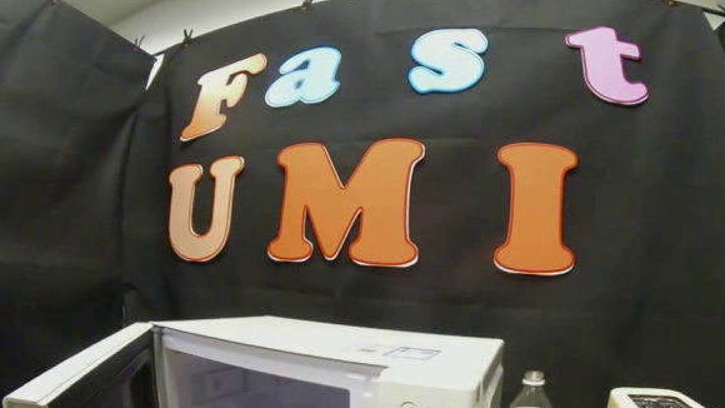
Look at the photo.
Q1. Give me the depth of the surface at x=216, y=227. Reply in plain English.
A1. About 0.937 m.

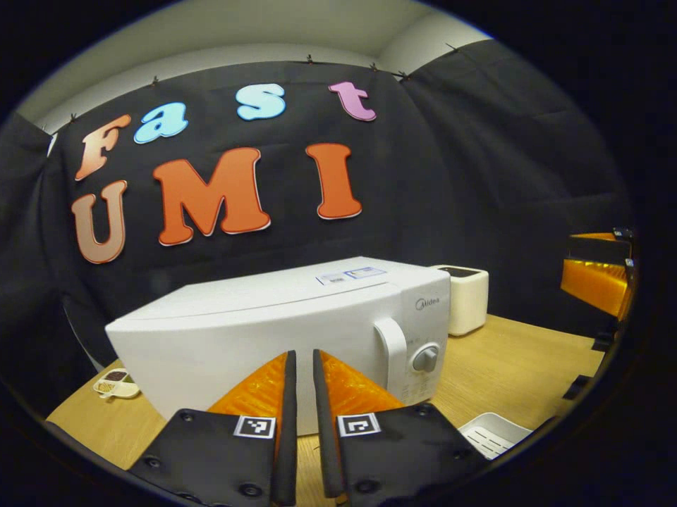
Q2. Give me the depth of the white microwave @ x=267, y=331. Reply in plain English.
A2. About 0.177 m.

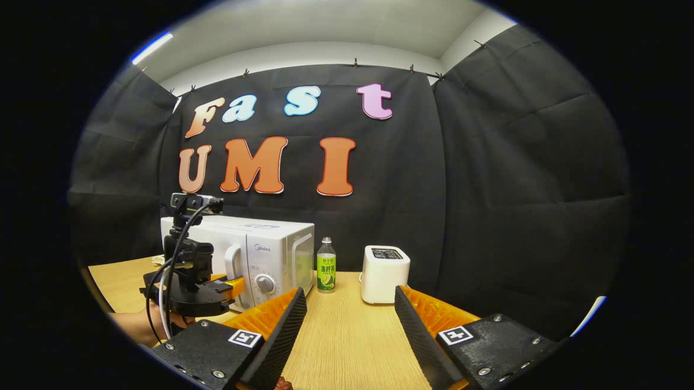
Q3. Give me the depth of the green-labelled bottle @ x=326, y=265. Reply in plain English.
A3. About 0.546 m.

